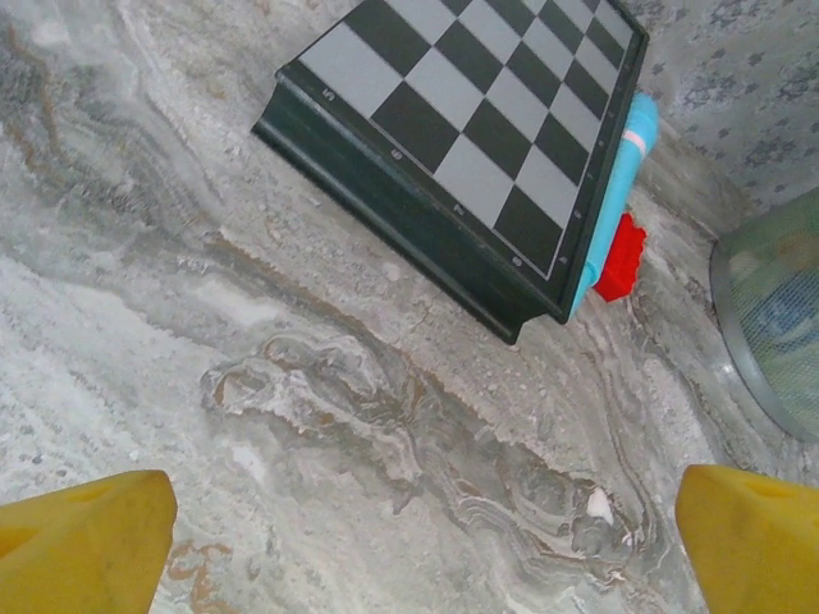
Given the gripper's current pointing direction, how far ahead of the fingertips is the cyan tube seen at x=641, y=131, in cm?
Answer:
approx. 33.5 centimetres
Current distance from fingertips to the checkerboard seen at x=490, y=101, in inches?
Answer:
approx. 9.9 inches
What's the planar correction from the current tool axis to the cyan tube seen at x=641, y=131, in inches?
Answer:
right: 6.6 inches / up: 1.2 inches
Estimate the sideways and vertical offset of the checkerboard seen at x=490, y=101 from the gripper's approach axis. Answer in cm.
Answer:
right: 3.9 centimetres / up: 5.5 centimetres
